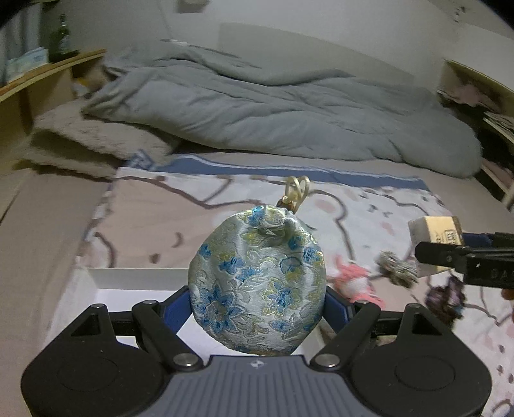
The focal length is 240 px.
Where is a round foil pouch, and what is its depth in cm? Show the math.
Location: (257, 277)
Opposite edges: (214, 338), (307, 227)
Apparent size = √((307 - 214)² + (338 - 227)²) = 145 px
Actual size ≈ 8.0 cm
Depth = focal length · actual size / apparent size = 240 · 8.0 / 145 = 13.2 cm
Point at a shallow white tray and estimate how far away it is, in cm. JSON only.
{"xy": [120, 288], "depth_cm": 31.8}
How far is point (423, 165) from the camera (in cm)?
81.8
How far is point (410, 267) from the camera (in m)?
0.391
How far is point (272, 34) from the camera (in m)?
0.823
